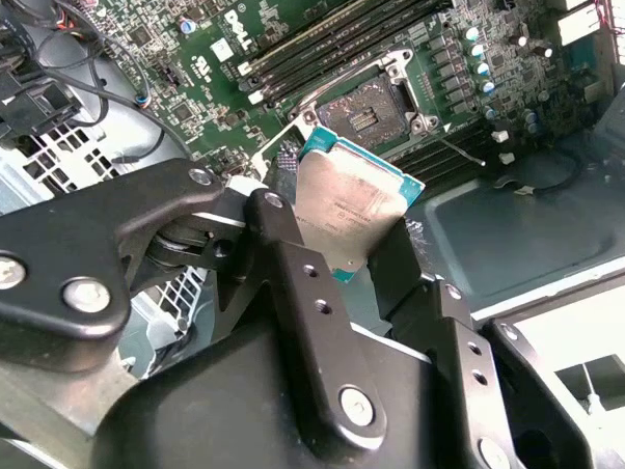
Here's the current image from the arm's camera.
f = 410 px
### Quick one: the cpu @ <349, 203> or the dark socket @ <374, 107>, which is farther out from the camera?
the dark socket

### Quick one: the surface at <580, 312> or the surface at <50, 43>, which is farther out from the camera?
the surface at <50, 43>

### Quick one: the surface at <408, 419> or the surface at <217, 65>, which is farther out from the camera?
the surface at <217, 65>

